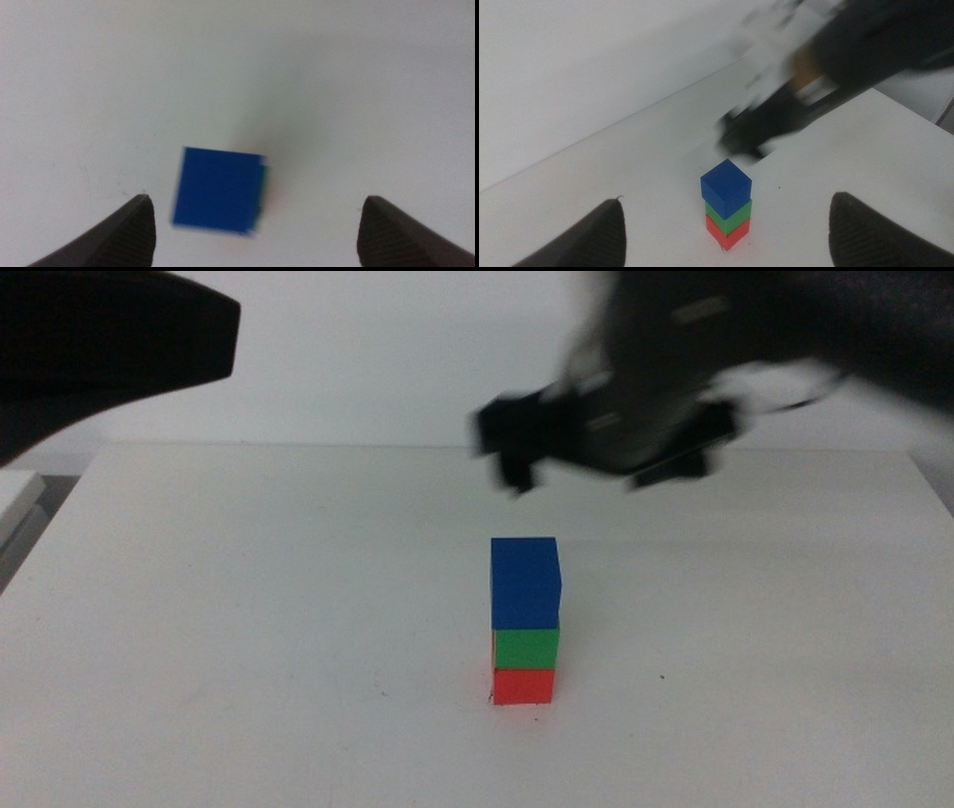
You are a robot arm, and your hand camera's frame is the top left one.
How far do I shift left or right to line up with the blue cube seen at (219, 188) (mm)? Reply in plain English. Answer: The left/right displacement of the blue cube seen at (219, 188) relative to the tool tip is 19 millimeters left.
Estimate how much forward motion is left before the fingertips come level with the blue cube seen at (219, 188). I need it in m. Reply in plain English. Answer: The gripper's remaining advance to be level with the blue cube seen at (219, 188) is 0.093 meters.
